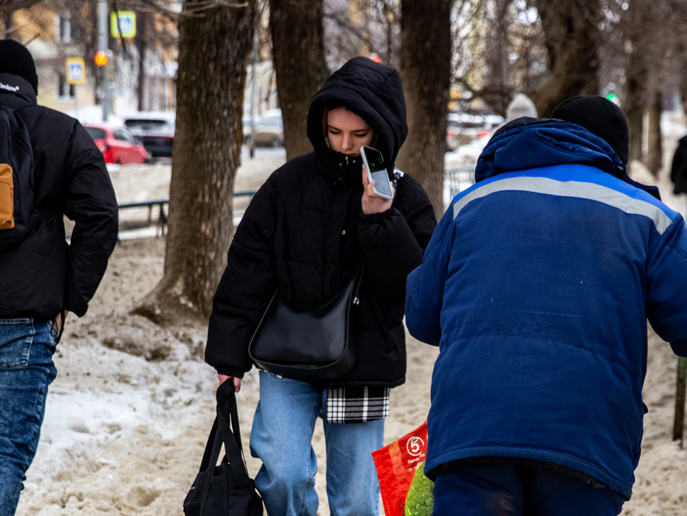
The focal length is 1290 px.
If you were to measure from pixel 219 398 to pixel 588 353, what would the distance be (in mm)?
1359

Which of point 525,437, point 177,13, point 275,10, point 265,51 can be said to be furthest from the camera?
point 265,51

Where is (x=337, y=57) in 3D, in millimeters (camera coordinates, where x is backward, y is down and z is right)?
(-22469, -3428, -102)

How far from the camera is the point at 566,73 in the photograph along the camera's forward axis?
16.7 metres

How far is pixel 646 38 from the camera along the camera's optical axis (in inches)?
889

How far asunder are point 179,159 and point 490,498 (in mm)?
6936

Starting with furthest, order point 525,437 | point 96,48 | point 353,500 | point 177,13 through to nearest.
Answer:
point 96,48 > point 177,13 > point 353,500 > point 525,437

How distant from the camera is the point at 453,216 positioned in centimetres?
337

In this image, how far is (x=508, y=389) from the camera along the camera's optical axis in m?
3.09

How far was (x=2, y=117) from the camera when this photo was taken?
4.19m

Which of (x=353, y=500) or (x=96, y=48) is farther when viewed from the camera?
(x=96, y=48)

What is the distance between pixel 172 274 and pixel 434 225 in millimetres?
6008

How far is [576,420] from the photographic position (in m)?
3.06

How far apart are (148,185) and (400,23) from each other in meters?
15.2

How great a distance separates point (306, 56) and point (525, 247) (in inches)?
325

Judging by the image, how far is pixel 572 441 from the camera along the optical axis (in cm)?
305

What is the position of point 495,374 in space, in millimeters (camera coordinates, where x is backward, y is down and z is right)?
(-3118, 281, 367)

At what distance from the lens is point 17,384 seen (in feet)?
13.6

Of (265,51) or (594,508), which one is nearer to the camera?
(594,508)

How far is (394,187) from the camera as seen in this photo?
406cm

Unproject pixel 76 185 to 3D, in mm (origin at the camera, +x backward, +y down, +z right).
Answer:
(-4244, -235, -874)

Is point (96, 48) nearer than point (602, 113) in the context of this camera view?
No

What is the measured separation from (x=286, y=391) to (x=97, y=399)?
139 inches
